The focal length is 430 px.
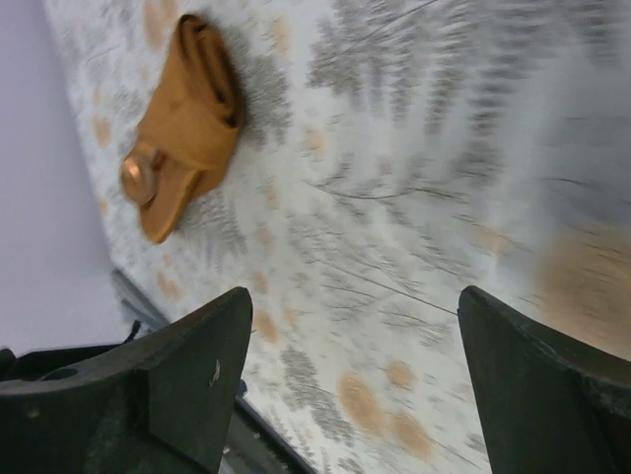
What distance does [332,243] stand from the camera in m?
0.239

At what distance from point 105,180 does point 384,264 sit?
544 mm

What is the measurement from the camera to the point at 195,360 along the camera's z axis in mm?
103

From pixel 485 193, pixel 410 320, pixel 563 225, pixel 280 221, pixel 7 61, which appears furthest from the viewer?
pixel 7 61

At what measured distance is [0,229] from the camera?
0.690 m

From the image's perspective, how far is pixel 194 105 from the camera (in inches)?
11.09

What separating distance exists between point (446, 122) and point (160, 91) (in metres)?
0.243

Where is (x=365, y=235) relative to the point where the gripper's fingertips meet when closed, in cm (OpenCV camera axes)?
(1.2, -2.1, 6.7)

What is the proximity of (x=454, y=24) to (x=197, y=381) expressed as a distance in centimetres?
14.0

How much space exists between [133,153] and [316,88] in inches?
10.90

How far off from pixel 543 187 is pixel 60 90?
749 millimetres

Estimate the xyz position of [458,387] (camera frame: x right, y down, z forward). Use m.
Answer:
(0.067, 0.070, 0.192)

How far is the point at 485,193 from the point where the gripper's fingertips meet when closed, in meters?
0.062

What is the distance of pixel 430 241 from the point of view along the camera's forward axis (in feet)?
0.597

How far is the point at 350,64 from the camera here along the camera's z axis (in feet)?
0.629

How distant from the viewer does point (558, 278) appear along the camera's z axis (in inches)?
5.52

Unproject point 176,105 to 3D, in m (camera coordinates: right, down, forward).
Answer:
(-0.095, -0.091, 0.307)

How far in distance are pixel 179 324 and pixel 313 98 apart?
147mm

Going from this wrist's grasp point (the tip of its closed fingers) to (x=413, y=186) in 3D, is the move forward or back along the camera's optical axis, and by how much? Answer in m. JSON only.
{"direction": "forward", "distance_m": 0.033}

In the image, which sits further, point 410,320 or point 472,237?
point 410,320

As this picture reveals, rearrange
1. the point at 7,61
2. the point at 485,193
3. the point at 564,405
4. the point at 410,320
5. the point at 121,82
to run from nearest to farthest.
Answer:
the point at 564,405 < the point at 485,193 < the point at 410,320 < the point at 121,82 < the point at 7,61

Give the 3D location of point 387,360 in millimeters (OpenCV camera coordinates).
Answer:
(40, 68, 230)

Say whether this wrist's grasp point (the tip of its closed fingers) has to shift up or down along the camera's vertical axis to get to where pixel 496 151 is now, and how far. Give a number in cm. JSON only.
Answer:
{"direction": "up", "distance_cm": 5.0}

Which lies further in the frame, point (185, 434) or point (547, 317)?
point (547, 317)

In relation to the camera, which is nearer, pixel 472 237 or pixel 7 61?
pixel 472 237

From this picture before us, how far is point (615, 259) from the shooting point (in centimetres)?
12.3

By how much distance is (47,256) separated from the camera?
2.417ft
